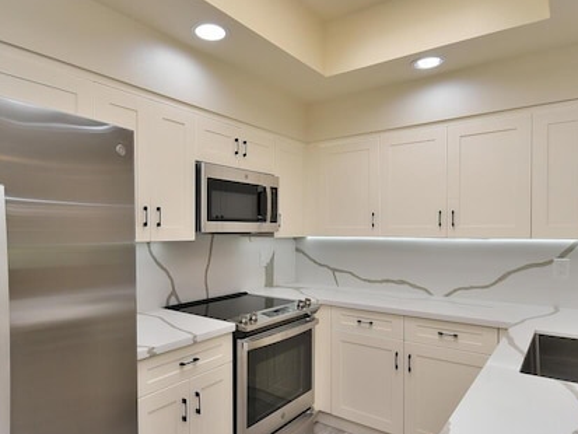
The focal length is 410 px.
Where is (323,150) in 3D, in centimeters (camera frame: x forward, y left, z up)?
(336, -27, 54)

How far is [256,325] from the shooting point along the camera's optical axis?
221 centimetres

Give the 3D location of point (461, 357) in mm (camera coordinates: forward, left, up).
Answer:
(2426, -993, -823)

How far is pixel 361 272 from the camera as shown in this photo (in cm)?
338

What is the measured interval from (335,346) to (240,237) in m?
1.07

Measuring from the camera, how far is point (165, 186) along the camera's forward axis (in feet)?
7.10

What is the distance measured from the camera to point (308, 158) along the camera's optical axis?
3.44 m

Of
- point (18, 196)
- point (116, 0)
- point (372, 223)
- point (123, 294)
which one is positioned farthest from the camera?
point (372, 223)

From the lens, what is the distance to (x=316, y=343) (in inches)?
114

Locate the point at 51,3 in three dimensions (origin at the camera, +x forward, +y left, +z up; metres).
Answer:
(1.66, 1.01, 0.90)

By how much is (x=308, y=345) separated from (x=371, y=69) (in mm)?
1871

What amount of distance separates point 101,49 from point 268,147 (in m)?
1.37

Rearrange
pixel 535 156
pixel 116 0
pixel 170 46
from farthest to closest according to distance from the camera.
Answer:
1. pixel 535 156
2. pixel 170 46
3. pixel 116 0

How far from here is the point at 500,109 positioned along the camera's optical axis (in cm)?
267

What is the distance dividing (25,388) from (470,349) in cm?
224

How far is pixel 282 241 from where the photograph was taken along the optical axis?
359 cm

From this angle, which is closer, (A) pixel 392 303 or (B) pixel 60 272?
(B) pixel 60 272

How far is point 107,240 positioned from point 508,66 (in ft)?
8.42

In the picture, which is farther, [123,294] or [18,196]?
[123,294]

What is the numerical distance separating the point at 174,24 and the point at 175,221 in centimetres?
102

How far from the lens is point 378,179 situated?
309 cm

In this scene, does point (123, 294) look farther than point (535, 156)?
No

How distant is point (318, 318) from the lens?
2.89m
